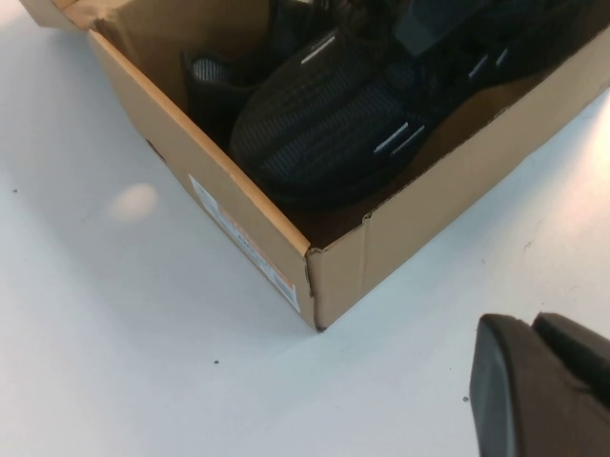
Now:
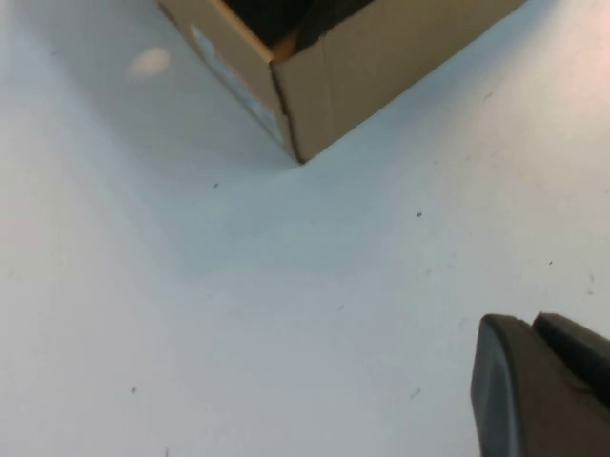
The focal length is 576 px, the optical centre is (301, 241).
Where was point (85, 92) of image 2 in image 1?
[56, 240]
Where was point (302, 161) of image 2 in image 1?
[322, 328]
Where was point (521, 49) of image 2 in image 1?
[559, 191]
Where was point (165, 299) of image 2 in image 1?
out of view
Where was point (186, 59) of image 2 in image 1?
[177, 199]
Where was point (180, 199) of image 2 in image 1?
[175, 377]
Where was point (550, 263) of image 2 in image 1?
out of view
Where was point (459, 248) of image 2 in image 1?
hidden
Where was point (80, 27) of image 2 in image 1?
[50, 159]
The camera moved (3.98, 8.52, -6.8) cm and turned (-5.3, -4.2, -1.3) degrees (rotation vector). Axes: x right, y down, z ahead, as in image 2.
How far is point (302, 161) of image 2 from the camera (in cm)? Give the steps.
In image 1: (322, 328)
Lens distortion: small
With the camera's turn undone = (322, 328) rotated by (5.3, 4.2, 1.3) degrees = (363, 275)
Shift in y = 275 − 161 = 114 px
Pixels from centre = 275 − 241 = 34 px
Depth = (focal length × move down − pixels from centre × move ahead) ÷ shift = (576 × 8.52 − 34 × (-6.8)) ÷ 114 = (4907.52 − (-231.2)) ÷ 114 = 5138.72 ÷ 114 = 45.1 cm
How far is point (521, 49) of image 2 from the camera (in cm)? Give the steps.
In image 1: (559, 191)
Lens distortion: small
With the camera's turn undone = (559, 191) rotated by (5.3, 4.2, 1.3) degrees = (617, 141)
Shift in x = 617 − 521 = 96 px
Pixels from centre = 617 − 301 = 316 px
Depth = (focal length × move right − pixels from centre × move ahead) ÷ shift = (576 × 3.98 − 316 × (-6.8)) ÷ 96 = (2292.48 − (-2148.8)) ÷ 96 = 4441.28 ÷ 96 = 46.3 cm
